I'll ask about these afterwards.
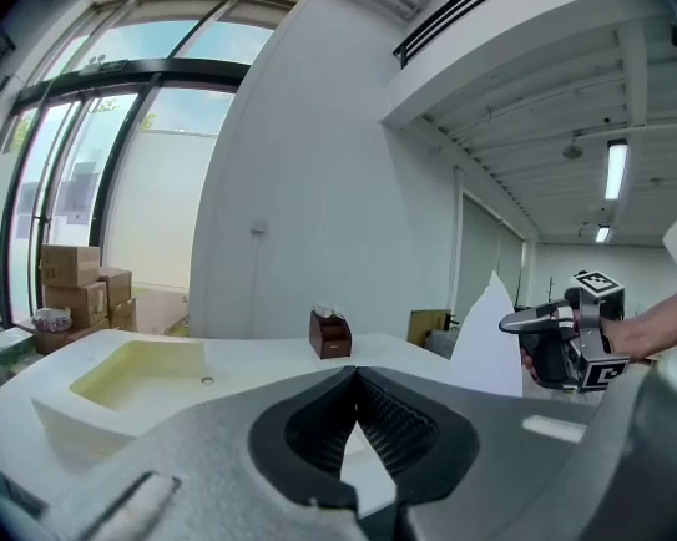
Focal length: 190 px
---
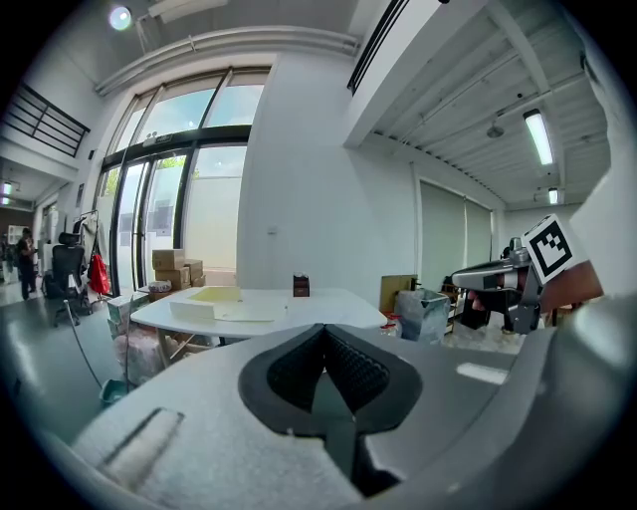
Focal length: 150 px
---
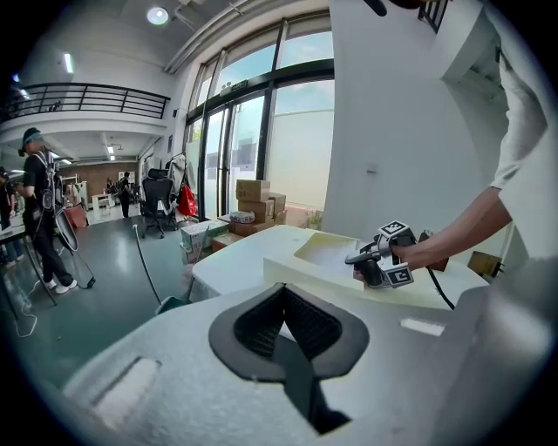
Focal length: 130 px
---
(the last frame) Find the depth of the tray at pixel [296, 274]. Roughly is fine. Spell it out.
Two hundred seventy-three millimetres

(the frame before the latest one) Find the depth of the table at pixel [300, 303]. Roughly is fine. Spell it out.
Seven hundred eighty-three millimetres

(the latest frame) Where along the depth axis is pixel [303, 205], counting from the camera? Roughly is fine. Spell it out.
One thousand six hundred two millimetres

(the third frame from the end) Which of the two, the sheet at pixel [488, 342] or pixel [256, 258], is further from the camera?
Pixel [256, 258]

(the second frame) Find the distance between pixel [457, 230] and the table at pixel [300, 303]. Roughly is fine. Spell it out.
Three thousand one hundred thirty-five millimetres

